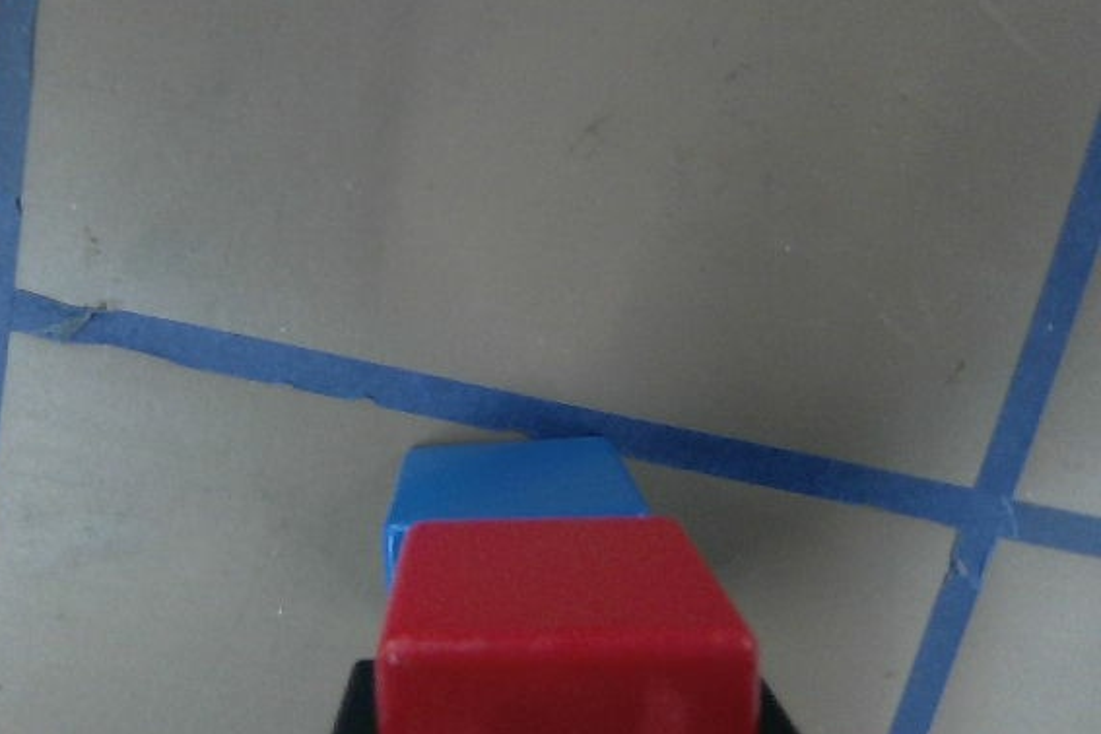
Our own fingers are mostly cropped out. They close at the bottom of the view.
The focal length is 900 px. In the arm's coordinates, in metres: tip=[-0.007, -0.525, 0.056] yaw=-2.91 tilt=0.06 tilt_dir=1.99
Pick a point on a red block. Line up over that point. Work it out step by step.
Red block: pixel (567, 686)
Where the gripper would land: (531, 587)
Gap right in the image ≈ 0.000 m
Gap up in the image ≈ 0.025 m, ignoring height (the point only appears below the landing spot because of the viewpoint)
Image right, in the arm's axes = (cos(yaw), sin(yaw)) = (cos(-2.91), sin(-2.91)) = (-0.973, -0.230)
Image up, in the arm's axes = (-sin(yaw), cos(yaw)) = (0.230, -0.973)
Move = gap right × image right + gap up × image up = 0.000 × (-0.973, -0.230) + 0.025 × (0.230, -0.973) = (0.006, -0.024) m
Goal = tip + move = (-0.007, -0.525) + (0.006, -0.024) = (-0.001, -0.549) m
Length of the move = √(0.006² + (-0.024)²) = 0.025 m
Lined up to begin with (within 0.02 m)? 0.025 ≥ 0.02, so no
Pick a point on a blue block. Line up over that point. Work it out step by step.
Blue block: pixel (542, 478)
Where the gripper would land: (531, 587)
Gap right in the image ≈ 0.001 m
Gap up in the image ≈ 0.035 m
Image right, in the arm's axes = (cos(yaw), sin(yaw)) = (cos(-2.91), sin(-2.91)) = (-0.973, -0.230)
Image up, in the arm's axes = (-sin(yaw), cos(yaw)) = (0.230, -0.973)
Move = gap right × image right + gap up × image up = 0.001 × (-0.973, -0.230) + 0.035 × (0.230, -0.973) = (0.007, -0.034) m
Goal = tip + move = (-0.007, -0.525) + (0.007, -0.034) = (0.000, -0.559) m
Length of the move = √(0.007² + (-0.034)²) = 0.035 m
Lined up to begin with (within 0.02 m)? 0.035 ≥ 0.02, so no
